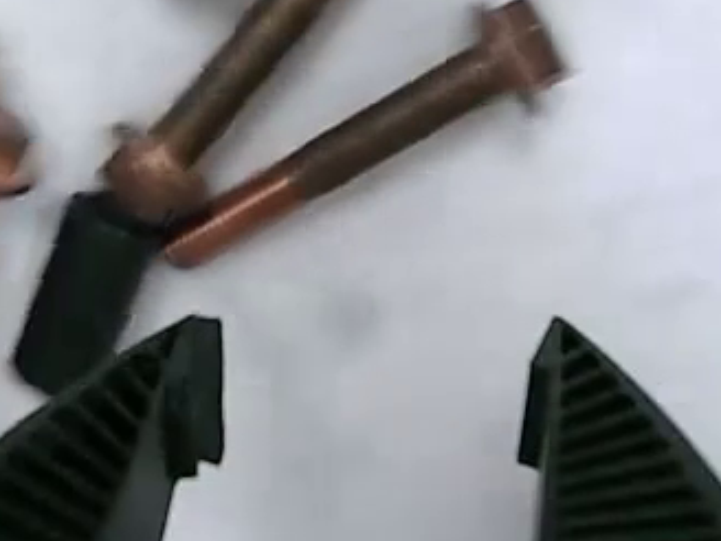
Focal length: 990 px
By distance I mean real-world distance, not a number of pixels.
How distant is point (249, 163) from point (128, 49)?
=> Approx. 1 in
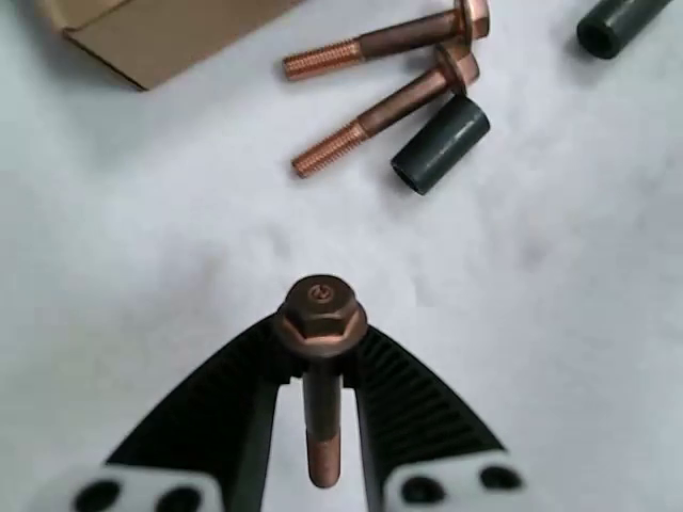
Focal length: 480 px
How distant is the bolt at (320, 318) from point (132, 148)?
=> Approx. 5 in
